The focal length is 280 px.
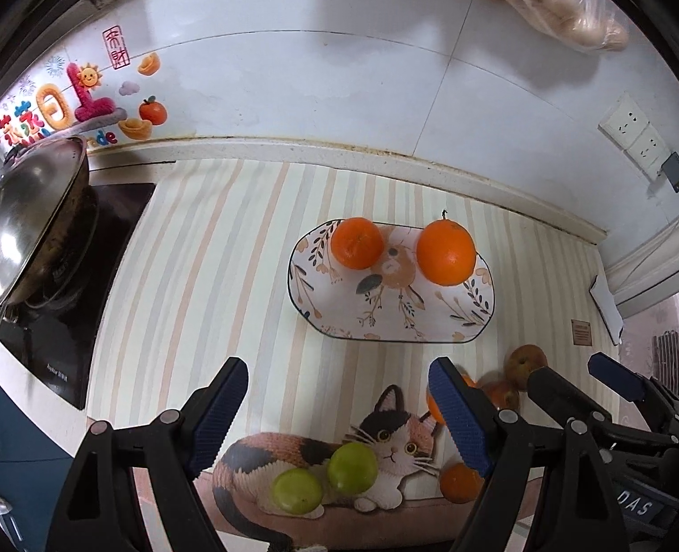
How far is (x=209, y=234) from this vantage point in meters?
0.367

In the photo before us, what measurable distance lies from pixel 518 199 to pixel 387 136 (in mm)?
276

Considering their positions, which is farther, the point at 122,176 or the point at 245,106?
the point at 122,176

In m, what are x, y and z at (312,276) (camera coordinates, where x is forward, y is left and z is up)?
(0.344, 0.034, -0.001)

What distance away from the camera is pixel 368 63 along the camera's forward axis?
0.880 feet

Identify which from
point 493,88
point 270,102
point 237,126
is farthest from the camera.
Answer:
point 237,126

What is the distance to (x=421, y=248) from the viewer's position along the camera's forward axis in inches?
12.84

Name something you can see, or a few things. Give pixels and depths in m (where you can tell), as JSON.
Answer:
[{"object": "black stove", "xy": [67, 322]}, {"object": "mandarin", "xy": [358, 243], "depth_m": 0.316}, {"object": "floral oval plate", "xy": [425, 322], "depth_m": 0.337}, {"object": "larger orange", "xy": [446, 252], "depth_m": 0.304}, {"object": "lidded wok", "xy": [27, 214]}]

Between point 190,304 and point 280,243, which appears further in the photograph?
point 280,243

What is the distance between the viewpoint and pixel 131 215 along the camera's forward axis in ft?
1.204

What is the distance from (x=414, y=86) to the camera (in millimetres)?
290

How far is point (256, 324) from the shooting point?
12.74 inches

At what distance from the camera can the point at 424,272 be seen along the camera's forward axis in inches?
13.10

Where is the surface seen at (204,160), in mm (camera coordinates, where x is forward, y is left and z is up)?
(424, 243, 212)

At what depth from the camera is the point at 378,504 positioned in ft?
0.801

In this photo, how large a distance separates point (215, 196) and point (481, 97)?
42.2 centimetres

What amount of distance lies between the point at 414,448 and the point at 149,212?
0.528m

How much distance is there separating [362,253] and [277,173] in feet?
0.714
